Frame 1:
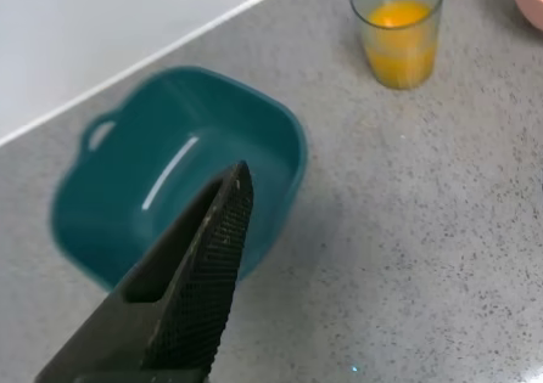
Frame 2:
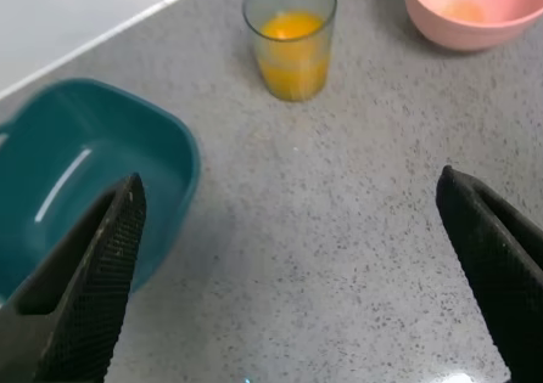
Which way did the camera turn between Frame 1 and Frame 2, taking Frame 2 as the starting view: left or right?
Left.
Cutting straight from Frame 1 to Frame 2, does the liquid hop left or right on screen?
Left.
